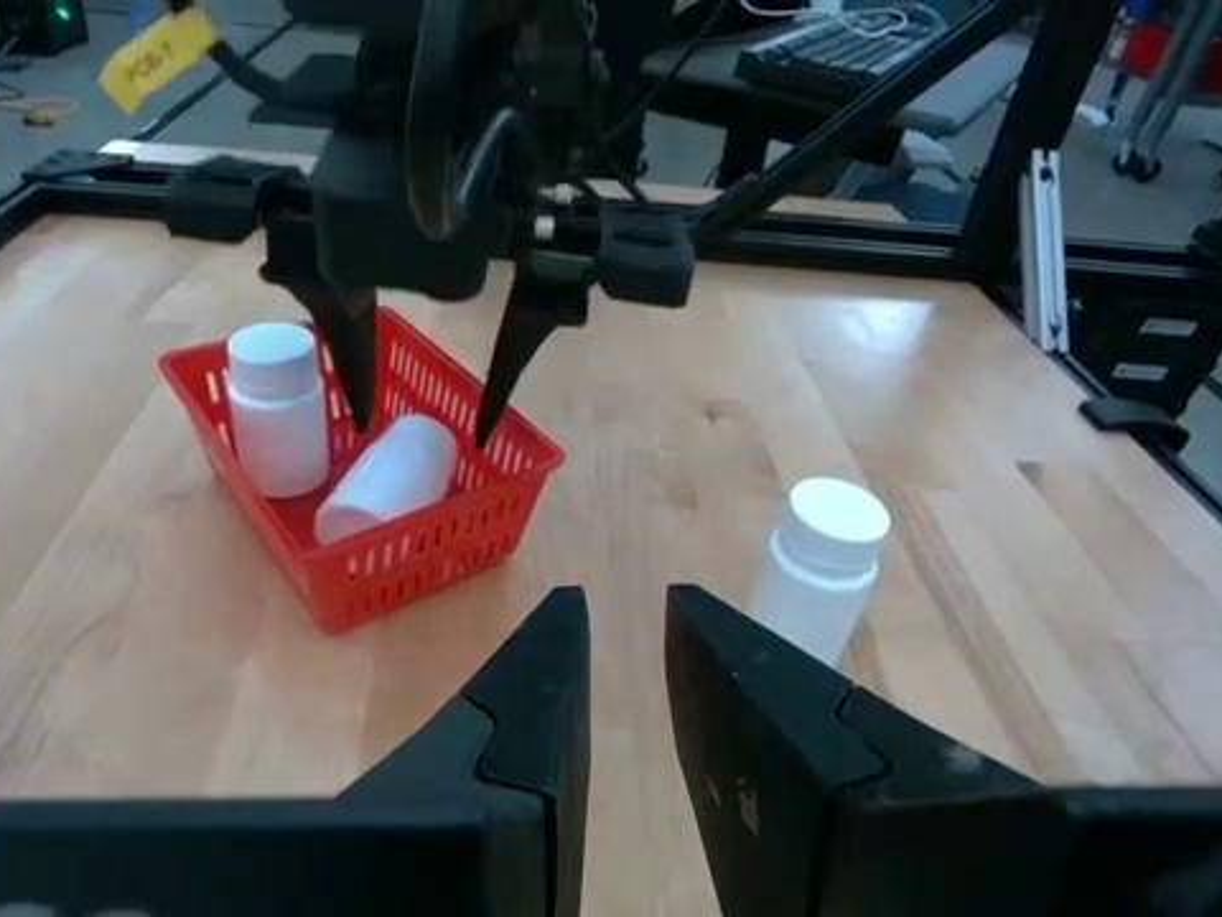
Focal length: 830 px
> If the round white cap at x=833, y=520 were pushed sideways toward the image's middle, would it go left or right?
left
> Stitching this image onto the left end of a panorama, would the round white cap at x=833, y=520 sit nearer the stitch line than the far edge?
yes
